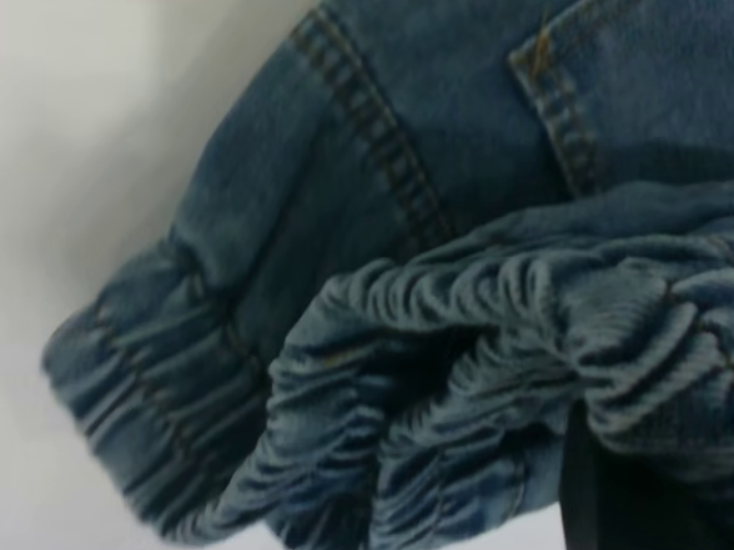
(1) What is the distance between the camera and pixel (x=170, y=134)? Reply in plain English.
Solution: Maybe 18.8 cm.
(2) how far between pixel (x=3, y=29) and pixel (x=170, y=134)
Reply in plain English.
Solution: Roughly 4.2 cm in a straight line.
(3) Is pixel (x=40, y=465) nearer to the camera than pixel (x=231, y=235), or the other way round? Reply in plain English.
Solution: Pretty sure it's pixel (x=231, y=235).
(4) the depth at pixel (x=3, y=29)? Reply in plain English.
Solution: Somewhere near 17.4 cm.
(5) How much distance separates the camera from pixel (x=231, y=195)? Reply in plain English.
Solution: That's 17.6 cm.
